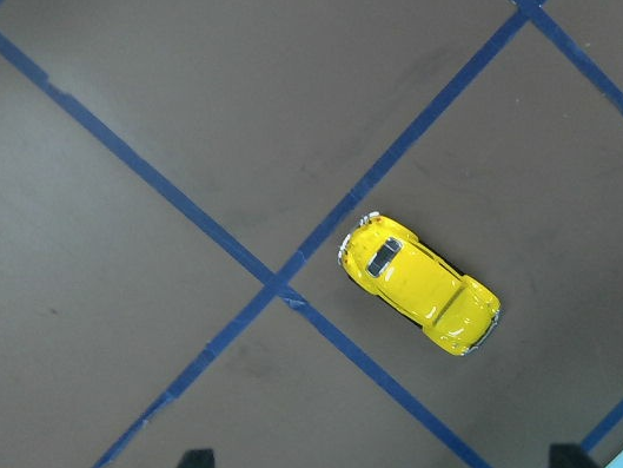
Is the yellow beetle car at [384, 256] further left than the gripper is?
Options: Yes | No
No
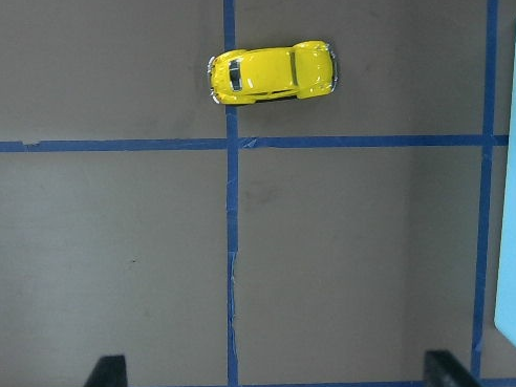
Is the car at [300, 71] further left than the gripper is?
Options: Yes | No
No
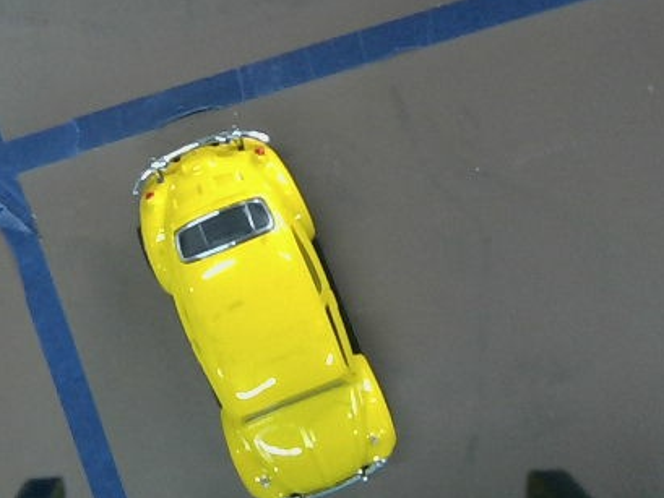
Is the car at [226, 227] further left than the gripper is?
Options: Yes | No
Yes
